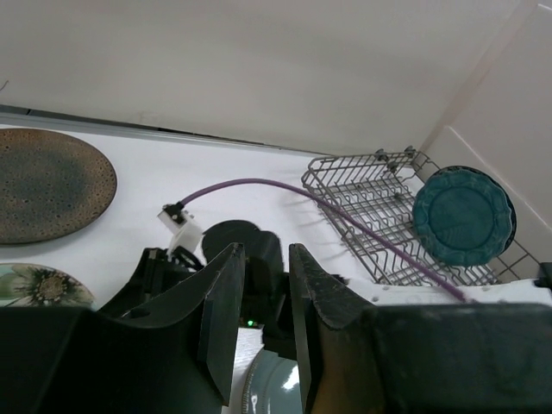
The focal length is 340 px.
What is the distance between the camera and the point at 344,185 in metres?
0.821

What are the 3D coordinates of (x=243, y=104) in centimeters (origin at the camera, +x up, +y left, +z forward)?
(23.9, 7.8, 75.2)

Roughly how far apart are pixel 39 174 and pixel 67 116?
0.593 ft

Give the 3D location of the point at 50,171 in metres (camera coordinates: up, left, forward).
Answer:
(0.065, 0.365, 0.534)

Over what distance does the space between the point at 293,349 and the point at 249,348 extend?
171 mm

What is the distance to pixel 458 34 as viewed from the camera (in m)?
0.787

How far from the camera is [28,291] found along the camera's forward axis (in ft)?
1.314

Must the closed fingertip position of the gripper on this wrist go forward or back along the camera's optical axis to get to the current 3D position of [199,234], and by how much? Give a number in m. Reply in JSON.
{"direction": "forward", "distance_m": 0.255}

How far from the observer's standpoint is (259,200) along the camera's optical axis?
2.229 feet

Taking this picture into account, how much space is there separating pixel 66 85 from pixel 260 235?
1.773 ft

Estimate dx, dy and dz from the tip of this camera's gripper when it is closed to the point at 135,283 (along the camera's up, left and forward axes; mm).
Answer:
(-62, 150, 219)

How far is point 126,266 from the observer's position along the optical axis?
1.583ft

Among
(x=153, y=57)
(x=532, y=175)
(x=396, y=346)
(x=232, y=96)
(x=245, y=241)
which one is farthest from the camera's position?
(x=532, y=175)

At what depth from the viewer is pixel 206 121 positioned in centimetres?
75.3

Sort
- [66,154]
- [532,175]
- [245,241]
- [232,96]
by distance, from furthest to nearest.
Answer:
[532,175] → [232,96] → [66,154] → [245,241]

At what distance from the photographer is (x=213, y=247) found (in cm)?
30.7

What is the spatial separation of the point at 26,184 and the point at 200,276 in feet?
1.774

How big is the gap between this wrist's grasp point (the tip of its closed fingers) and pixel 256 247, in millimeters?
150

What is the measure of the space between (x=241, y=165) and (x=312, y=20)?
0.322 metres

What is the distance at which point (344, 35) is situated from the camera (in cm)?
70.5

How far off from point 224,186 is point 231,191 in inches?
0.74

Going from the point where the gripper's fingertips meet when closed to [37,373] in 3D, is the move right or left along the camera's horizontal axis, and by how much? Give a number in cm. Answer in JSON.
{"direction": "left", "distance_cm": 1.6}

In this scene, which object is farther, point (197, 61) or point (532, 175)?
point (532, 175)

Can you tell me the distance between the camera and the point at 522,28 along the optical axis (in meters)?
0.792

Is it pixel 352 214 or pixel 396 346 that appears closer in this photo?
pixel 396 346

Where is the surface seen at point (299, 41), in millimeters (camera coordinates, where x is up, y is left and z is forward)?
(347, -43, 685)

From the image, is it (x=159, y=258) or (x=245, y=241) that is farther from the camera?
(x=159, y=258)
